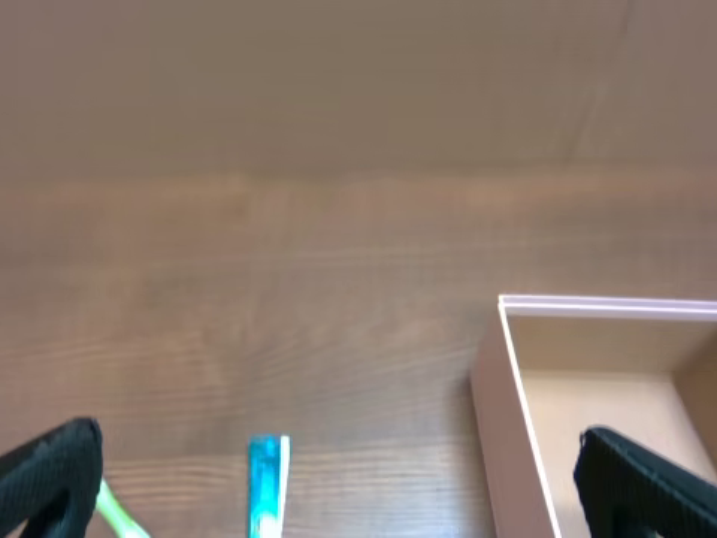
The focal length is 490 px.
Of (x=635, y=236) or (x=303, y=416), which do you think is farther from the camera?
(x=635, y=236)

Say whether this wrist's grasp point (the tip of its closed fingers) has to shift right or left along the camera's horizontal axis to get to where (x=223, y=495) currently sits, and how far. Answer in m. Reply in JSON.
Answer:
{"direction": "left", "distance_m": 0.097}

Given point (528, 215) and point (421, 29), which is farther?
point (528, 215)

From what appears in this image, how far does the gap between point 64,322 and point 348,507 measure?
32.1cm

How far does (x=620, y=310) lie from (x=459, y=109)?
0.32 m

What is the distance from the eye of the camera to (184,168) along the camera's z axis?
1.992ft

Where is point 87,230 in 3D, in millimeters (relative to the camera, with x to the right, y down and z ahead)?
(-313, -44, 546)

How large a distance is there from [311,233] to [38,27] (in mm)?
344

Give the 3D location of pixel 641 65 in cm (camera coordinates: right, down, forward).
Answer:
(33.0, -23.8, 57.4)

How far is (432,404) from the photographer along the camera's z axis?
0.42 meters

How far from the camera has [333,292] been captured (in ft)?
1.64

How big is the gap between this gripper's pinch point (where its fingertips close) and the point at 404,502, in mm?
304

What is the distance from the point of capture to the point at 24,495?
0.233 ft

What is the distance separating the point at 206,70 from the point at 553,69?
1.287ft

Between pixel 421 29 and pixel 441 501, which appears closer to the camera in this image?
pixel 441 501

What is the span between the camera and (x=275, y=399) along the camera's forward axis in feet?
1.36

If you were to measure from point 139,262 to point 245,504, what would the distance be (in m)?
0.29

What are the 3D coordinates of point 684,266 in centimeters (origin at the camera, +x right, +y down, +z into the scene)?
(36.3, -0.2, 54.8)

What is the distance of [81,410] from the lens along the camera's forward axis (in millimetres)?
397

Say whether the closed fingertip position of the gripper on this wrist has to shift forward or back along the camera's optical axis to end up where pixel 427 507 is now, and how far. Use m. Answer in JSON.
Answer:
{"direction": "forward", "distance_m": 0.265}

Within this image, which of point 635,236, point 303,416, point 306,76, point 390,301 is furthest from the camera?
point 635,236

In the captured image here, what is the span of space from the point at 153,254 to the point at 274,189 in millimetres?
169

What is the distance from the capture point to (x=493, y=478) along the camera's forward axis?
361 mm

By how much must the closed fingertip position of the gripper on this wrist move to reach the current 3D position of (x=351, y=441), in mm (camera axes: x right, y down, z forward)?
(-2, 106, 297)

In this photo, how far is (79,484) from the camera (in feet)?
0.28

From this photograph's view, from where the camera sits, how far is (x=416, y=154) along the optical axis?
63.2 centimetres

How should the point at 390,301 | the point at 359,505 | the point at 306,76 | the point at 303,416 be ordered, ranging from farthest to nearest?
the point at 306,76
the point at 390,301
the point at 303,416
the point at 359,505
